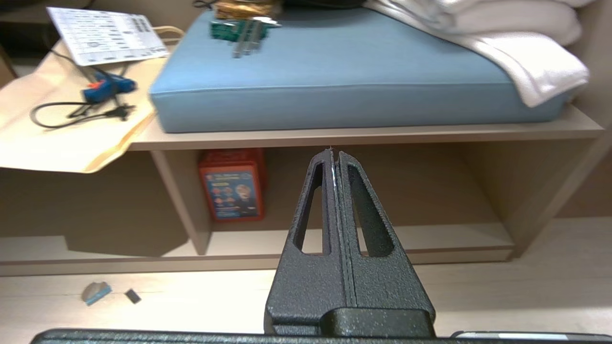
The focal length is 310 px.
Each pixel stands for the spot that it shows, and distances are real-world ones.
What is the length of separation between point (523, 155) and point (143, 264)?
3.242 feet

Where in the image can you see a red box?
(232,186)

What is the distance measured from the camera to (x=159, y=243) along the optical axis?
0.798 metres

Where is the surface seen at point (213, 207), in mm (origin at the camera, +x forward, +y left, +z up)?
(807, 244, -85)

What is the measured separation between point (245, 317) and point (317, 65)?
0.589 meters

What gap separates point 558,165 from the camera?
0.643 metres

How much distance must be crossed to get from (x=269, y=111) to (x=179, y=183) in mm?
249

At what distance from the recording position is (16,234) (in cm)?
82.1

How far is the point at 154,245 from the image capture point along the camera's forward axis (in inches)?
31.32

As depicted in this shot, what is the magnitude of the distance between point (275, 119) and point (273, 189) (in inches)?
16.54

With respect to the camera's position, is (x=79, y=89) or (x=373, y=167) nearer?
(x=79, y=89)

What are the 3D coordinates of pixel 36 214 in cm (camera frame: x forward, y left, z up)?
(87.0, 76.9, -11.4)

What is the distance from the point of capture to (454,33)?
570 mm

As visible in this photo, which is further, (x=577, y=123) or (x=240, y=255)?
(x=240, y=255)

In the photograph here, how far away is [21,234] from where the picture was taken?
2.694ft

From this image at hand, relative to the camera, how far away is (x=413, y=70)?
520mm

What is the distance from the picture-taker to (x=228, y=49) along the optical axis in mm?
575

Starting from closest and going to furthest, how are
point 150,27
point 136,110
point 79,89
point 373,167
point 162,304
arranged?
point 136,110, point 79,89, point 162,304, point 150,27, point 373,167
